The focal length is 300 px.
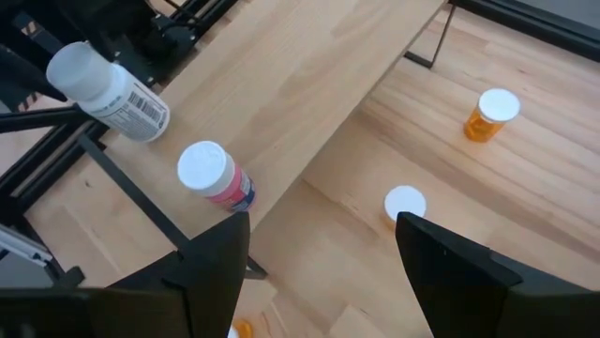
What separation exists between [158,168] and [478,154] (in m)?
0.406

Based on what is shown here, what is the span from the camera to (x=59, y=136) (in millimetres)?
527

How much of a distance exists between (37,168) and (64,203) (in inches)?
3.54

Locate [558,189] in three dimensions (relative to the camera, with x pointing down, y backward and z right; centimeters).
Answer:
(2.2, -38.2, 33.2)

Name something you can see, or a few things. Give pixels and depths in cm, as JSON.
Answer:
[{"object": "pink bottle", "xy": [217, 176], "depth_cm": 21.7}]

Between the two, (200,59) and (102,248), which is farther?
(102,248)

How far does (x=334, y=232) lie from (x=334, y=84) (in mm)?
196

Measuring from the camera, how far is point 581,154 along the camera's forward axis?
1.285ft

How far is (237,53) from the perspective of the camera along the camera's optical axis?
0.354 metres

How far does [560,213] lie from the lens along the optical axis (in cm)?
37.2

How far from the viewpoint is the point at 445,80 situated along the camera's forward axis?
461mm

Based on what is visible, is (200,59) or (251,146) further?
(200,59)

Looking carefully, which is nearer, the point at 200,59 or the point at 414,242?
the point at 414,242

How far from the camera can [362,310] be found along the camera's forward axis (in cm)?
37.1

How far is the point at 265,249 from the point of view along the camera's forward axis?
0.418 m

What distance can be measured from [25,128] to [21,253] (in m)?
0.188

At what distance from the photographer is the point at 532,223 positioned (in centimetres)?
37.3

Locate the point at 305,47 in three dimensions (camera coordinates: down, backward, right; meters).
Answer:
(-0.139, -0.341, 0.009)
